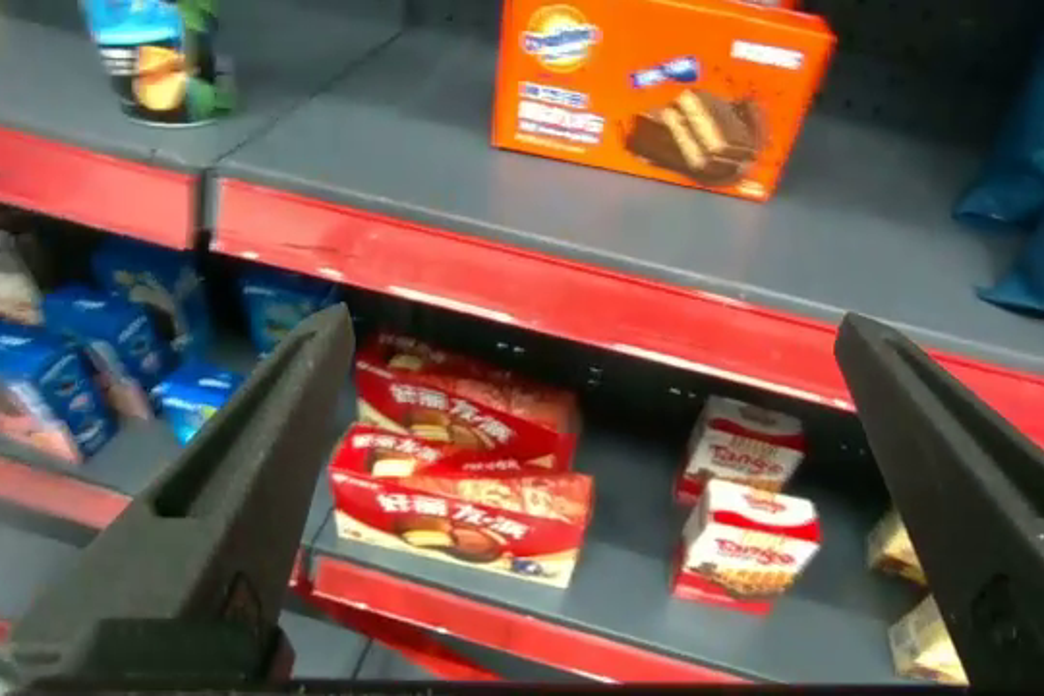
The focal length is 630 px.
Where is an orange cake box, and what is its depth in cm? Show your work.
Location: (753, 532)
Opposite edges: (682, 534), (809, 562)
Span in pixels = sqrt((809 - 682)^2 + (562 - 534)^2) = 130 px
Actual span ≈ 11.7 cm
Distance from the camera = focal length * actual span / span in pixels = 630 * 11.7 / 130 = 56.7 cm
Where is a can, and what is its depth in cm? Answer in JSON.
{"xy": [155, 35], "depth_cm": 32.9}
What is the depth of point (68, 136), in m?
0.338
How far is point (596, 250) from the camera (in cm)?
32.0
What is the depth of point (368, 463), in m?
0.561
